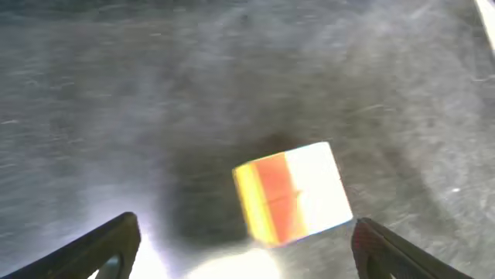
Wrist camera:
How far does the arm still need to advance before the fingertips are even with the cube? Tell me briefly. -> Approximately 47 mm.
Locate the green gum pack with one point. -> I can't tell, because I don't see any green gum pack.
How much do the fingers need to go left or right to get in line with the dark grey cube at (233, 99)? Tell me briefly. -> There isn't a dark grey cube in this view.
